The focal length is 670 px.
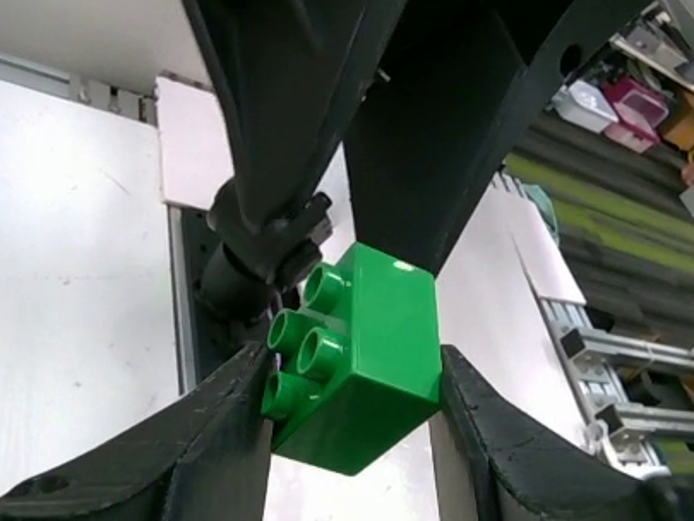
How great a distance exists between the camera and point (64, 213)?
56.5cm

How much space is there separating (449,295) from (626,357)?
0.259m

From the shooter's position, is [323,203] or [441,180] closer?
[441,180]

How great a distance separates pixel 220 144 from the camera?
73.0cm

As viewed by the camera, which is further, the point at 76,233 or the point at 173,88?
the point at 173,88

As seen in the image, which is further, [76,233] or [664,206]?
[664,206]

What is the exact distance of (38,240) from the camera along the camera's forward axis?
0.533 metres

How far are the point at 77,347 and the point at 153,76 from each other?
0.367 meters

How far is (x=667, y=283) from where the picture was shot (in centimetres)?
338.5

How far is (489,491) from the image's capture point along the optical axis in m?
0.073

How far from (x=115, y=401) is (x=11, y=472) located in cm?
8.4

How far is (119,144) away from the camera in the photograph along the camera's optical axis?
25.74 inches

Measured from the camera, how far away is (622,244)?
3.386 metres

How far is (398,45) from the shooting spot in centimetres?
18.6

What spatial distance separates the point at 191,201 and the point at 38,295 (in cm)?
18.7

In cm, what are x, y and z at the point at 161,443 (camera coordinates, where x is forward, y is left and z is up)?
(9.0, 2.5, -2.4)

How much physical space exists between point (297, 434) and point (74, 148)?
0.567 m

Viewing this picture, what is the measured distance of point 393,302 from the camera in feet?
0.412

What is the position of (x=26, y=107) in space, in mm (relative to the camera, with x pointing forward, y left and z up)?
(620, 289, 138)

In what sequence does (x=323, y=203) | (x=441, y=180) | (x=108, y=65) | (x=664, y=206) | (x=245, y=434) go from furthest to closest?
(x=664, y=206)
(x=108, y=65)
(x=323, y=203)
(x=441, y=180)
(x=245, y=434)

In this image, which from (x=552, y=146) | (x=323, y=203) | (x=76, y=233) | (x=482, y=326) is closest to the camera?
(x=323, y=203)

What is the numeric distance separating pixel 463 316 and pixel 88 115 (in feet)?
1.478

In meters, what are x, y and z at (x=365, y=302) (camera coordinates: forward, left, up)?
(0.121, -0.004, -0.008)
